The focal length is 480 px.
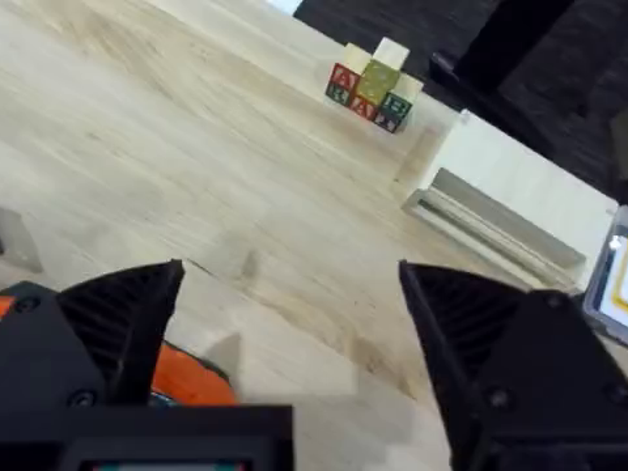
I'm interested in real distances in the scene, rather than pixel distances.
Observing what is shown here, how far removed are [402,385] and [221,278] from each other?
19.8cm

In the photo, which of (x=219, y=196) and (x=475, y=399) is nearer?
(x=475, y=399)

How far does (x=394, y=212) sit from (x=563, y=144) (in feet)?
4.947

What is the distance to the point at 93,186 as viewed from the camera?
458mm

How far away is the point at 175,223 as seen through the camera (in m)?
0.463

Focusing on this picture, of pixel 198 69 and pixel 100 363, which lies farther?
pixel 198 69

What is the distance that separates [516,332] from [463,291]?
2.6 centimetres

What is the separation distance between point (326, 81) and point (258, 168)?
0.138 metres

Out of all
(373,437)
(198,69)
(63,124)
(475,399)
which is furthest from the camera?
(198,69)

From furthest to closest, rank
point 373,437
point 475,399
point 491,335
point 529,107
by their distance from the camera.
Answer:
point 529,107 → point 373,437 → point 491,335 → point 475,399

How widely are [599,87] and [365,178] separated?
5.867 feet

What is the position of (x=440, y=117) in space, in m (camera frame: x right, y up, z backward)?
(0.146, 0.138, -0.563)

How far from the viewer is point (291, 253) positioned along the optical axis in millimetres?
476

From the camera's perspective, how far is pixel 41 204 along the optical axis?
443mm

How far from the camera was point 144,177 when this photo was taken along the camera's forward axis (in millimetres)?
471

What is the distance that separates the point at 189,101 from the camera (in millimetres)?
508

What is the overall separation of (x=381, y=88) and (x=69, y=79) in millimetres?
326

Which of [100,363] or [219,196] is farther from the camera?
[219,196]

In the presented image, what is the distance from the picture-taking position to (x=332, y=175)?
1.682 ft

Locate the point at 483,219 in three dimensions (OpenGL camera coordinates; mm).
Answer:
(170, 17, -494)

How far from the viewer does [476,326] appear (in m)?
0.140

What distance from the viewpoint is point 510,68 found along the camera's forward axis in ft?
4.876

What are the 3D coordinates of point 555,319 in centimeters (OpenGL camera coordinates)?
(6.6, -2.3, -13.7)
